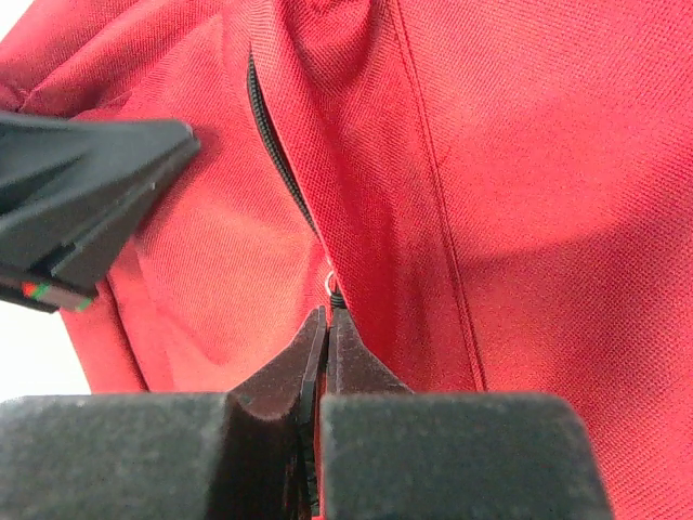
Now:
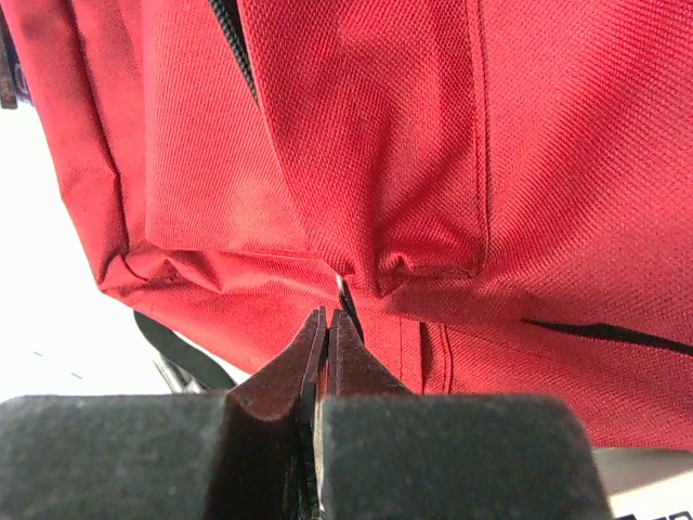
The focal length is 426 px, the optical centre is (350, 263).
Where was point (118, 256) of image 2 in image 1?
hidden
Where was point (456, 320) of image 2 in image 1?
out of view
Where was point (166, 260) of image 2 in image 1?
hidden
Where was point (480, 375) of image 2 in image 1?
out of view
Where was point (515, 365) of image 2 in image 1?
out of view
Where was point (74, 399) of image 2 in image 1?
on the gripper
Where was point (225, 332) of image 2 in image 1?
out of view
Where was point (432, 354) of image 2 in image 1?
out of view
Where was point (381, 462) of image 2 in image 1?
on the gripper
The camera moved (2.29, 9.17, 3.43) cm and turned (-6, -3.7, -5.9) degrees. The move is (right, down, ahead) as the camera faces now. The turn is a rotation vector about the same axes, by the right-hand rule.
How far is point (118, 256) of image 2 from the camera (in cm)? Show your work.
Same point in image 1: hidden, so can't triangulate
Depth by eye ≈ 23.5 cm
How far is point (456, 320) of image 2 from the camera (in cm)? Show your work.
Same point in image 1: out of view, so can't triangulate
Depth by eye ≈ 14.8 cm
